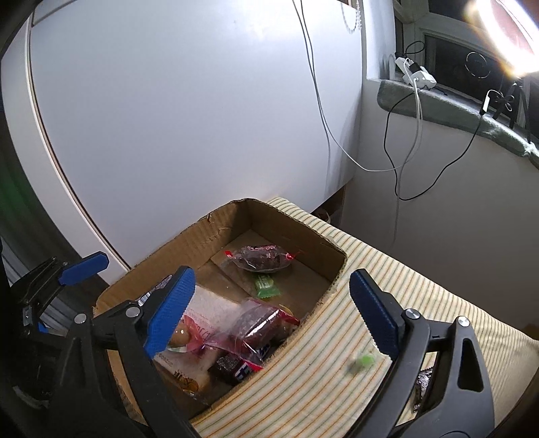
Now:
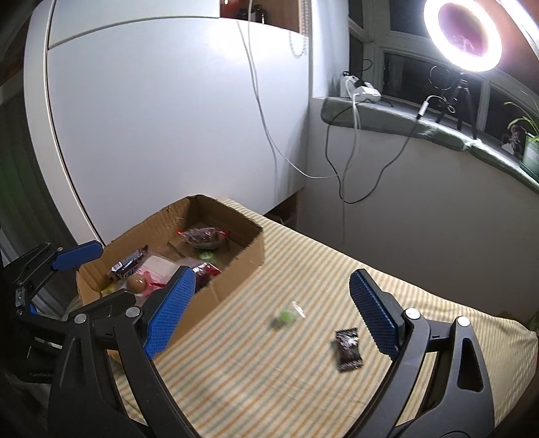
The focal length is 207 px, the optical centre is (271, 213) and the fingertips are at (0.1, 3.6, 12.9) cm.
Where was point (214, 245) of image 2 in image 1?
[275, 270]
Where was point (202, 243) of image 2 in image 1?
[261, 270]
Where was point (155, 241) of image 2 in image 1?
[193, 259]
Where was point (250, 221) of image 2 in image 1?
[327, 242]
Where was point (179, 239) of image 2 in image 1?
[224, 256]
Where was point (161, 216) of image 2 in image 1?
[200, 228]
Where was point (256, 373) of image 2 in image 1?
[330, 425]
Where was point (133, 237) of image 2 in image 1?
[164, 258]
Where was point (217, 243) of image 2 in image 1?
[279, 268]
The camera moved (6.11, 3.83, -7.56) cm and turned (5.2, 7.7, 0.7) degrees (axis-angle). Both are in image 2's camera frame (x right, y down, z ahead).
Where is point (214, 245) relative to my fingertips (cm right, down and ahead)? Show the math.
Same point in image 1: (275, 270)
Lens distortion: small
Corrected for the turn = (275, 270) rotated by (-5.2, -7.7, -0.7) degrees = (248, 291)
Shift in y = 291 - 245 = 46 px
Pixels from centre = 291 - 213 = 78 px
Depth = (focal length · move down - pixels from centre · move ahead) / shift = (207 · 3.83 - 78 · (-7.56)) / 46 = (792.81 - (-589.68)) / 46 = 1382.49 / 46 = 30.1 cm
Right of the camera ≈ -8.7 cm
Down from the camera ≈ 4.8 cm
Offset = (right, down, depth) - fingertips = (-8.7, 4.8, 30.1) - (0.1, 3.6, 12.9) = (-8.8, 1.2, 17.2) cm
Between the fingers? no
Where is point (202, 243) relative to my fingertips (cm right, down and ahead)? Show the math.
Same point in image 1: (261, 270)
Lens distortion: small
Corrected for the turn = (261, 270) rotated by (-5.2, -7.7, -0.7) degrees = (233, 292)
Shift in y = 292 - 243 = 49 px
Pixels from centre = 292 - 213 = 79 px
Depth = (focal length · move down - pixels from centre · move ahead) / shift = (207 · 3.83 - 79 · (-7.56)) / 49 = (792.81 - (-597.24)) / 49 = 1390.05 / 49 = 28.4 cm
Right of the camera ≈ -9.9 cm
Down from the camera ≈ 4.4 cm
Offset = (right, down, depth) - fingertips = (-9.9, 4.4, 28.4) - (0.1, 3.6, 12.9) = (-10.0, 0.8, 15.5) cm
Between the fingers? no
